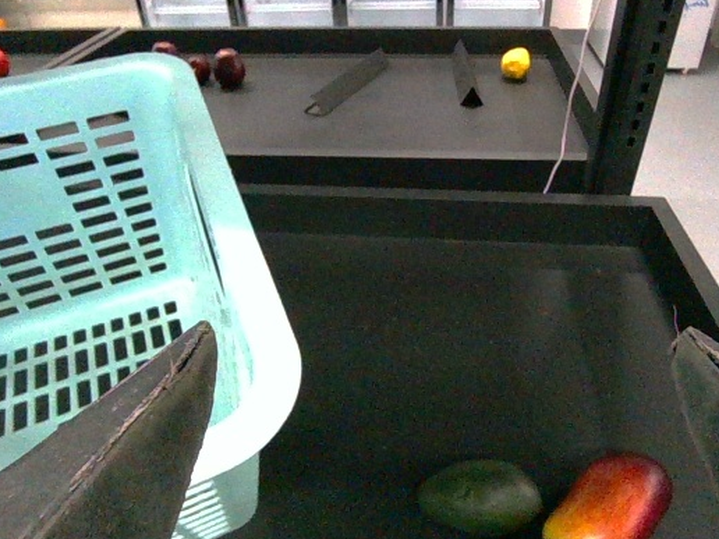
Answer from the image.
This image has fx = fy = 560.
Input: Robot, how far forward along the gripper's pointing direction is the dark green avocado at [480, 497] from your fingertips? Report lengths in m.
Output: I'd say 0.20 m.
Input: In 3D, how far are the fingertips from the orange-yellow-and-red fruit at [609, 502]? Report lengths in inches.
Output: Approximately 16 in.
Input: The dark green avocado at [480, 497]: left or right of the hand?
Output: Right, I think.
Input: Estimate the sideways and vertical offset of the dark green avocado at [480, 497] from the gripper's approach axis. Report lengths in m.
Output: The gripper should go 0.06 m right and 0.35 m down.
